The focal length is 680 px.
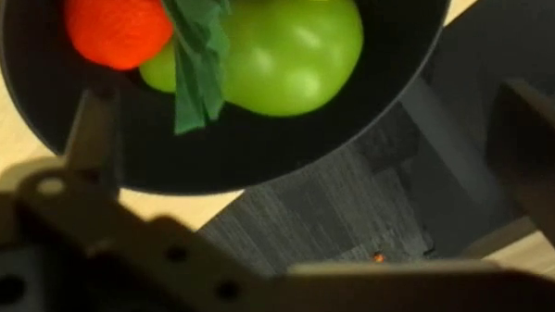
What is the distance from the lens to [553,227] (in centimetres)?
14.6

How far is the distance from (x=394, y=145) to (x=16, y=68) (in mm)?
1709

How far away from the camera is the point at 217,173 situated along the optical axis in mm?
316

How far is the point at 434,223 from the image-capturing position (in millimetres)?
1862

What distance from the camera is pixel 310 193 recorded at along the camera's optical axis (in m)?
1.931

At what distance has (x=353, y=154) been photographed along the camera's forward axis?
1.868 metres

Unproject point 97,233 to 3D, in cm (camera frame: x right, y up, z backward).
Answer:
(-2.5, -1.1, -9.4)

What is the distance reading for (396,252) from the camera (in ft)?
7.499

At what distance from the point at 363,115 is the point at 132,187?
0.352ft

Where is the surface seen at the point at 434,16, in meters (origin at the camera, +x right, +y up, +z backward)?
(0.062, 0.056, -0.276)

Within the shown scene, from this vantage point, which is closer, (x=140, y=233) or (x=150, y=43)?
(x=140, y=233)

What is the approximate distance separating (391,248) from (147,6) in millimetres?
2084

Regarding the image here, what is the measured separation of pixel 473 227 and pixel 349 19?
1.402 meters

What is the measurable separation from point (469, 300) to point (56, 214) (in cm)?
5.8

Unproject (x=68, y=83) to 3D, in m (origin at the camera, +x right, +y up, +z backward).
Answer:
(-0.086, 0.030, -0.271)

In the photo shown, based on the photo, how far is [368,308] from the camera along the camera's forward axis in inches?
3.57

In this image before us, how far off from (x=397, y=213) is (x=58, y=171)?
6.755 ft

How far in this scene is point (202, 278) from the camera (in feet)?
0.278

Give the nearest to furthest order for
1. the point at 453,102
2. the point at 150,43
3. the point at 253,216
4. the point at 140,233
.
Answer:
1. the point at 140,233
2. the point at 150,43
3. the point at 453,102
4. the point at 253,216

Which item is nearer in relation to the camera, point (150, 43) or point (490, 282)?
point (490, 282)

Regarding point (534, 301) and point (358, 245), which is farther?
point (358, 245)

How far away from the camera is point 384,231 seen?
2177mm

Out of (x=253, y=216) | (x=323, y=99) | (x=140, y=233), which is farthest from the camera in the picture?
(x=253, y=216)
